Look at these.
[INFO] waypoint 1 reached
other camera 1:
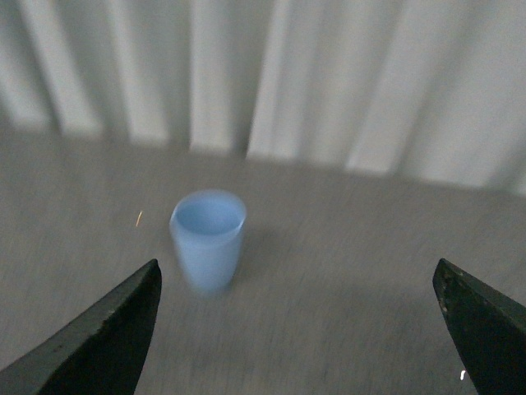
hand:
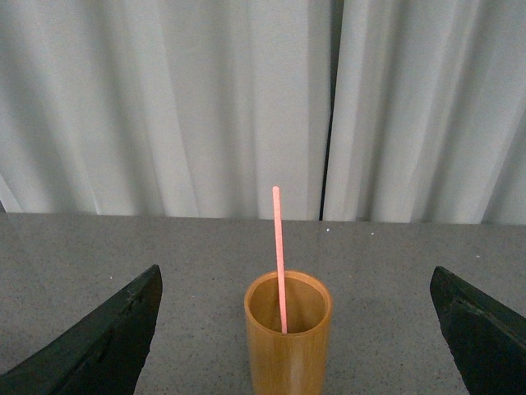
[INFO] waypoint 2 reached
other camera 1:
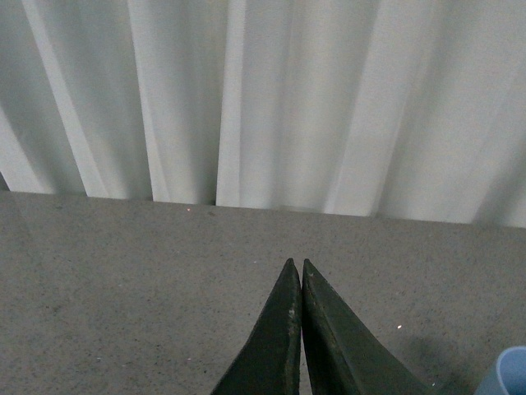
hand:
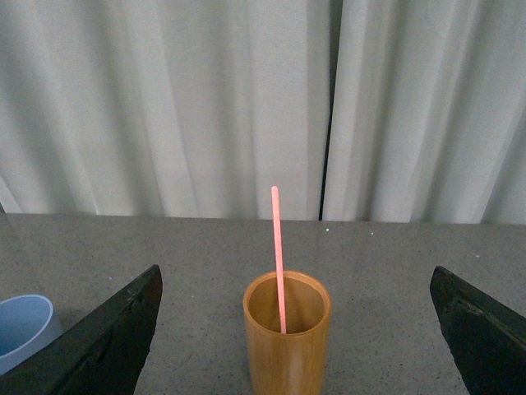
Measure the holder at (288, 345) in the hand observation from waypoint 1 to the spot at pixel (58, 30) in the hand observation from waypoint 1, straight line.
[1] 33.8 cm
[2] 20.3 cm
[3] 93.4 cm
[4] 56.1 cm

4

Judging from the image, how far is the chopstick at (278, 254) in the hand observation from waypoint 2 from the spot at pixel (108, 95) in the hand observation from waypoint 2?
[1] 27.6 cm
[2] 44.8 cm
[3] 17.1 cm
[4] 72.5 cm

2

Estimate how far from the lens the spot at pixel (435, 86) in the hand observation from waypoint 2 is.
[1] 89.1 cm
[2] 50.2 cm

2

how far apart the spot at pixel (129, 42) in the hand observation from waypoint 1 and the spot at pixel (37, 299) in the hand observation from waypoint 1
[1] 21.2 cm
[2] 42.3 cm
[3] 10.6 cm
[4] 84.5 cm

2

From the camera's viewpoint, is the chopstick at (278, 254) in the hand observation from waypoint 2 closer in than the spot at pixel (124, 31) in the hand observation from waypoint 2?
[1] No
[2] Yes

2

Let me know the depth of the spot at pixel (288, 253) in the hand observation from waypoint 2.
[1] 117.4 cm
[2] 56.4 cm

2

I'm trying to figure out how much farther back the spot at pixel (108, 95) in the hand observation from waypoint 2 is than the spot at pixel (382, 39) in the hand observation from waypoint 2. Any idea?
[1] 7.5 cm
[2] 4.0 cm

1

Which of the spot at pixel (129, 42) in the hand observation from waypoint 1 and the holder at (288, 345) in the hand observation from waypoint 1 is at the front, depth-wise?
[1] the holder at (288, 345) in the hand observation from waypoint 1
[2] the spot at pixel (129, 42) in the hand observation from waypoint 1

1

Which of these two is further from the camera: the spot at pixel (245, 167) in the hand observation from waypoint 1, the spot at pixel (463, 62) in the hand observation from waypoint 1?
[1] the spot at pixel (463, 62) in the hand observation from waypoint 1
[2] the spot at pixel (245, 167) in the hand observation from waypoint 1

2

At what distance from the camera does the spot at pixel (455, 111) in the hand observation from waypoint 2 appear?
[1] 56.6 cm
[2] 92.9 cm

1

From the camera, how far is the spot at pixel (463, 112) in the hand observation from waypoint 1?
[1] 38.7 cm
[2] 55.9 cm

2

